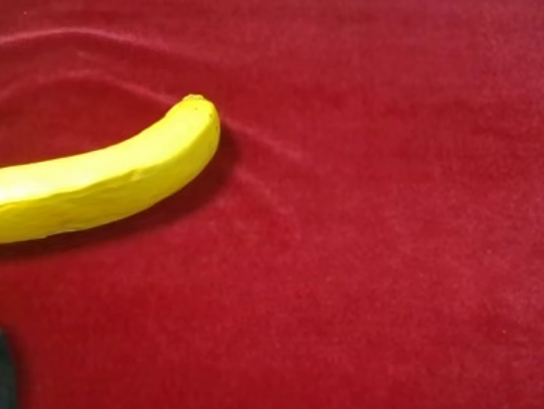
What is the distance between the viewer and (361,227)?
19.15 inches

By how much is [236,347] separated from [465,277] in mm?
132

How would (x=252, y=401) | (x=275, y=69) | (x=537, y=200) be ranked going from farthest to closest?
(x=275, y=69)
(x=537, y=200)
(x=252, y=401)

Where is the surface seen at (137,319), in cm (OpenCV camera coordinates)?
(-6.8, 5.8, 44.1)

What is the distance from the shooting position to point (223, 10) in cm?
61.0

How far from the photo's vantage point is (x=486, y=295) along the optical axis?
0.46 m

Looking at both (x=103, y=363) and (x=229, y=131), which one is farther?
(x=229, y=131)

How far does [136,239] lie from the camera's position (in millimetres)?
473

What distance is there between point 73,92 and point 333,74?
0.17 m

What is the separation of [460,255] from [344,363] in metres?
0.10

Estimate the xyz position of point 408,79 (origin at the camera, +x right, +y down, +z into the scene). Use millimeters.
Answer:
(92, -84, 572)

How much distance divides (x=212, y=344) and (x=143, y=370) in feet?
0.12

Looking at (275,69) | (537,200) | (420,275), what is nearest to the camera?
(420,275)

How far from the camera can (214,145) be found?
1.658 ft

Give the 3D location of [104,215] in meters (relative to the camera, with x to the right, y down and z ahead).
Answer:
(-0.090, 0.006, 0.468)

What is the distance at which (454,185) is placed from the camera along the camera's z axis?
0.51 metres

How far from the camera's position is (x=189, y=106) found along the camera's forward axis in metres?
0.50

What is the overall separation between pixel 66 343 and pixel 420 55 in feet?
1.01

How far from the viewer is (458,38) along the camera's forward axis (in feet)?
1.98

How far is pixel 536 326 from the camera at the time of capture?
0.45 metres

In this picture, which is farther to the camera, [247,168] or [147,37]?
[147,37]

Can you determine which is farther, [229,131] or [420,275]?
[229,131]

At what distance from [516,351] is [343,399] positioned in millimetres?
94
